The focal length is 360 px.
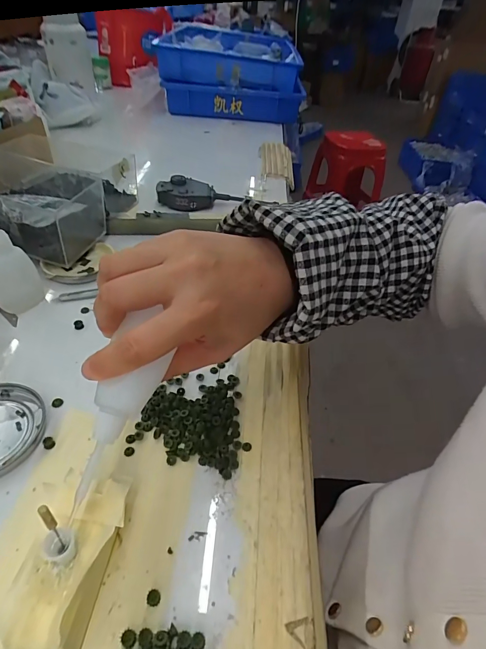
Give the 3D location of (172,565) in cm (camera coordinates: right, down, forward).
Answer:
(-4.3, 14.5, 22.0)

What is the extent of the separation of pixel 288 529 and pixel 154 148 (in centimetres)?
108.6

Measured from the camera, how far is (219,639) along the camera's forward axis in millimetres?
197

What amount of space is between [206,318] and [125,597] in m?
0.165

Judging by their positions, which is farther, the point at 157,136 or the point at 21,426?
the point at 157,136

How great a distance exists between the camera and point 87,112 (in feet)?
2.659

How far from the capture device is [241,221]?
0.250m

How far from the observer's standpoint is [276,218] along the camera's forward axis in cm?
22.1

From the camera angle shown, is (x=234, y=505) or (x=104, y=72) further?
(x=104, y=72)

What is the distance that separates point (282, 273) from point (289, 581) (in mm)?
186

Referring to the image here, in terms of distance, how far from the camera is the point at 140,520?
0.773 ft

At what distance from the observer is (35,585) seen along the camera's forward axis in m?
0.182

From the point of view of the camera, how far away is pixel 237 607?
208 mm

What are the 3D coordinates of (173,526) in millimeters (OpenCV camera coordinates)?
(-45, 130, 235)

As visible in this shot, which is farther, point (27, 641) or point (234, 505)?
point (234, 505)

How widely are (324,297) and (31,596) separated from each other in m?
0.223

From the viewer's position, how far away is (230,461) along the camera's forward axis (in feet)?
0.883

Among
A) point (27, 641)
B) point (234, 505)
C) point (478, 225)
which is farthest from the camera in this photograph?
point (478, 225)

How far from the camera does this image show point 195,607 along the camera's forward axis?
206 millimetres

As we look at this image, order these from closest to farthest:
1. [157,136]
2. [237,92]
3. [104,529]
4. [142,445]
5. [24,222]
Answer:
[104,529]
[142,445]
[24,222]
[237,92]
[157,136]

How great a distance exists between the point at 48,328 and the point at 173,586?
26.2cm

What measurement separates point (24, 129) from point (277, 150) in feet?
1.525

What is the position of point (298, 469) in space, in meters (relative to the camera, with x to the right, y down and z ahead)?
(0.041, 0.108, 0.271)
